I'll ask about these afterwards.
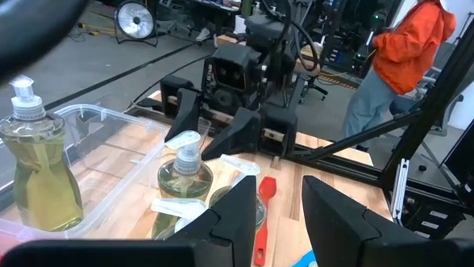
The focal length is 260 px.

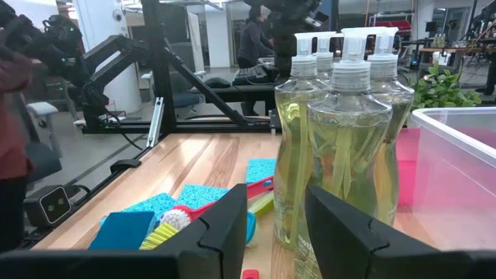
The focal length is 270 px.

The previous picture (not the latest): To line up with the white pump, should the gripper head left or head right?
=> Left
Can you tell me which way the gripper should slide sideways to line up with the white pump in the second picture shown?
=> Right
